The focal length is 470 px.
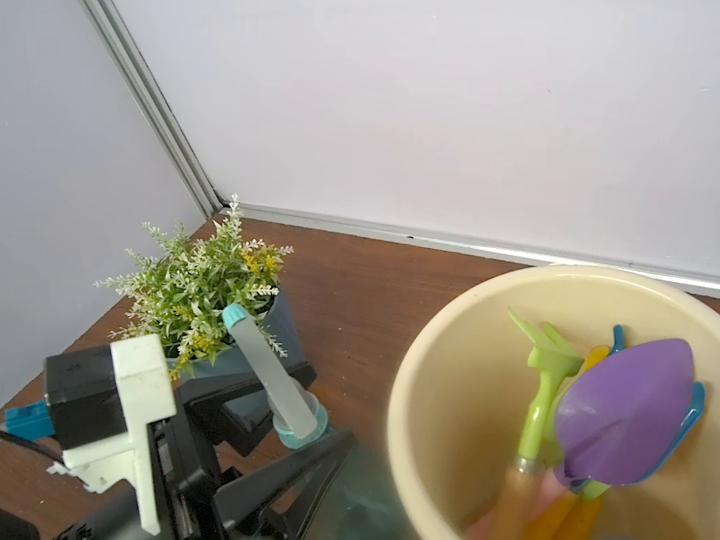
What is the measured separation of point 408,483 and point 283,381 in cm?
9.2

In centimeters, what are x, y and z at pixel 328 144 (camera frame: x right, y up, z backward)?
(-3.9, 16.3, -67.6)

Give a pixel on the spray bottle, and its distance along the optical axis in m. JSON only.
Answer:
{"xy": [274, 384], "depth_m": 0.281}

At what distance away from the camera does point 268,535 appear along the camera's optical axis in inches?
10.24

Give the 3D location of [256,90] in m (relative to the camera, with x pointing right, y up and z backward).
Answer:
(-0.139, 0.232, -0.685)

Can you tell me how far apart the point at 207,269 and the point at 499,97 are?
34.7cm

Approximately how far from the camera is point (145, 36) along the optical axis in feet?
2.42

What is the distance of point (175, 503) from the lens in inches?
9.79

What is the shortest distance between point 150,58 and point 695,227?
77.4 centimetres

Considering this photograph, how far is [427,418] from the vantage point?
0.31m

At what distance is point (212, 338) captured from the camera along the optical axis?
1.407 feet

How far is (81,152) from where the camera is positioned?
0.74 meters

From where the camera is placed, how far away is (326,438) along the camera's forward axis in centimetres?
28.8

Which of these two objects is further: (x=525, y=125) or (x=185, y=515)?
(x=525, y=125)

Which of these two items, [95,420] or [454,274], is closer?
[95,420]

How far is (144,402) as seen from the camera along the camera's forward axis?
0.23 meters

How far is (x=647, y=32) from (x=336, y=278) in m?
0.47

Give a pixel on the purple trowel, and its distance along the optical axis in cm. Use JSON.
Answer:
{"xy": [626, 412], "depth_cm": 28.2}

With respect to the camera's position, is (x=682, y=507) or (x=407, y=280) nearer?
(x=682, y=507)
